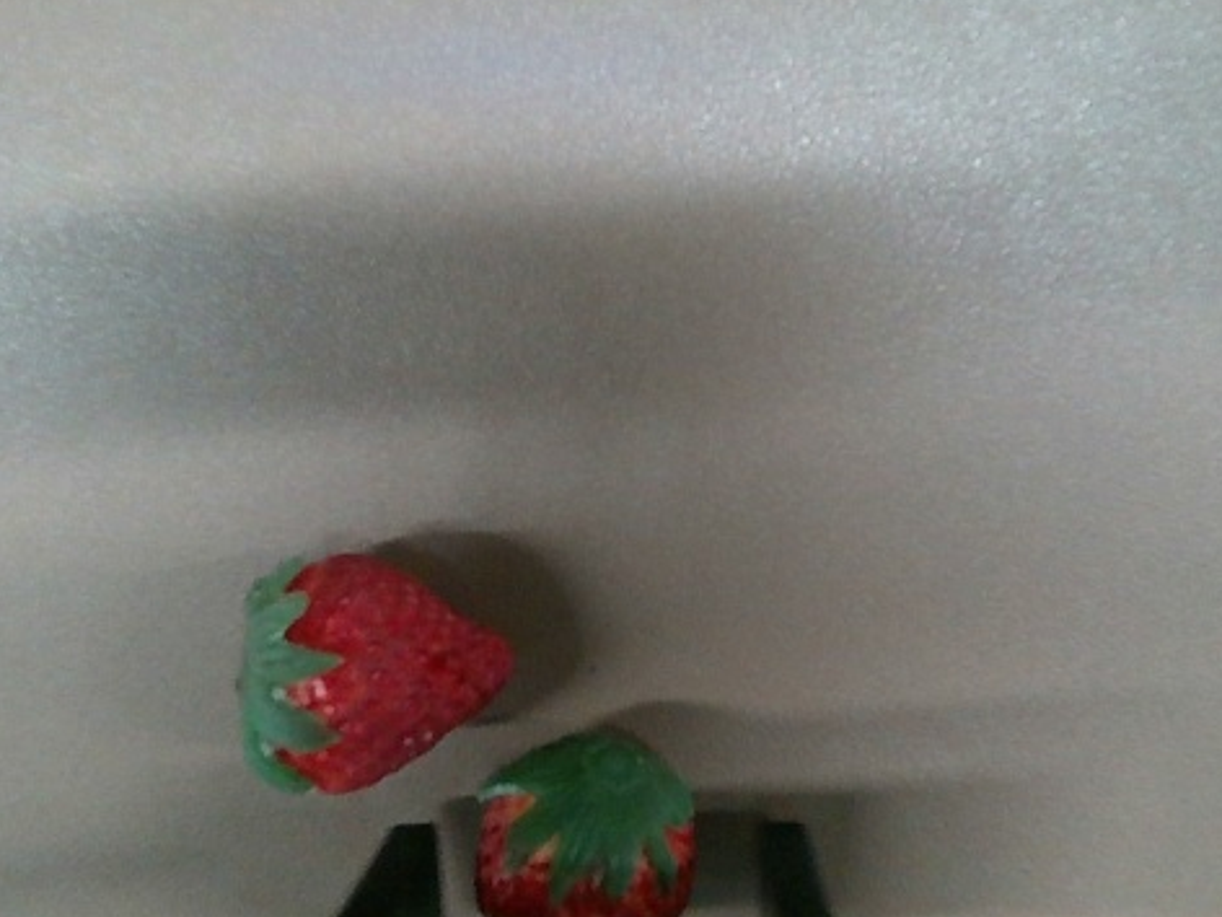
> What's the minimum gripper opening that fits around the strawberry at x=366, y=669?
0.04m
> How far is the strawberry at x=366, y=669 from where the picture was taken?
0.13m
